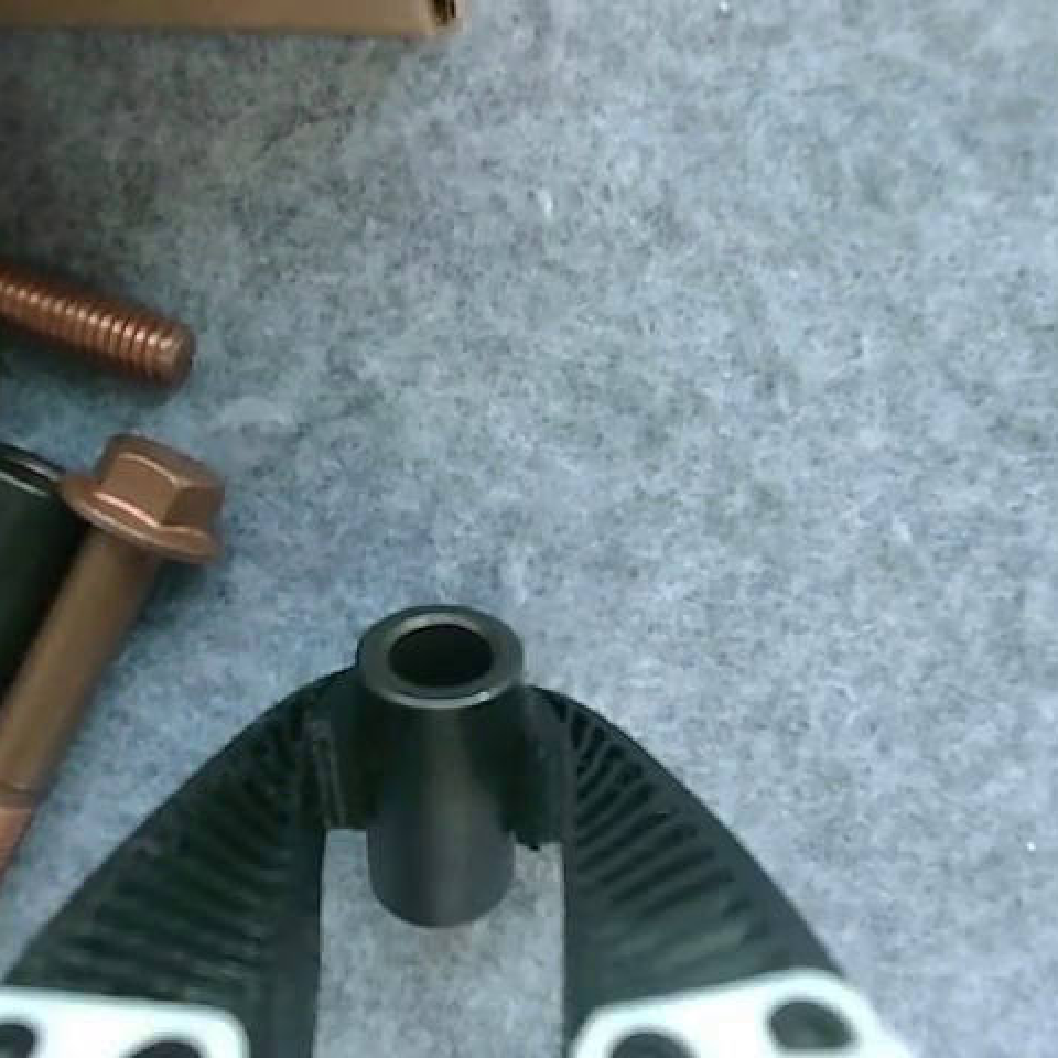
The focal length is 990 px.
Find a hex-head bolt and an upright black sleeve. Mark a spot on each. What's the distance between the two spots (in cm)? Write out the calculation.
Hex-head bolt: at (82, 640), depth ~ 12.1 cm
Upright black sleeve: at (439, 774), depth ~ 10.6 cm
Offset across the image ~ 4.7 cm
Depth offset = 12.1 - 10.6 = 1.5 cm
Total distance = sqrt(offset across the image**2 + depth offset**2) = sqrt(4.7**2 + 1.5**2) = 4.9 cm
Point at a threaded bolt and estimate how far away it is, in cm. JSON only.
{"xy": [58, 287], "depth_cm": 12.1}
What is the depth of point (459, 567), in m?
0.133
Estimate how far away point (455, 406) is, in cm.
13.1
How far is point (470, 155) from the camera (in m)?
0.127
